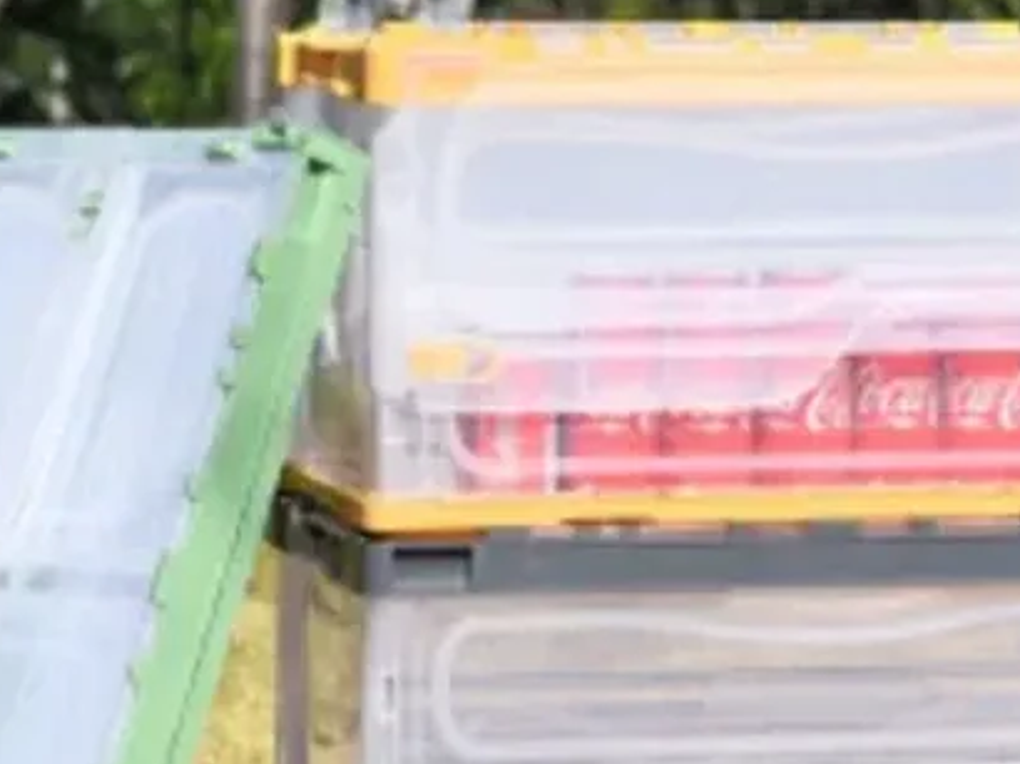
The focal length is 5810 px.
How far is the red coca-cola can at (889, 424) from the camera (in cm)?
918.8
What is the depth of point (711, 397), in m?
9.109
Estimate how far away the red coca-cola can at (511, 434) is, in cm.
900.0
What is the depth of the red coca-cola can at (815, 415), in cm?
914.1
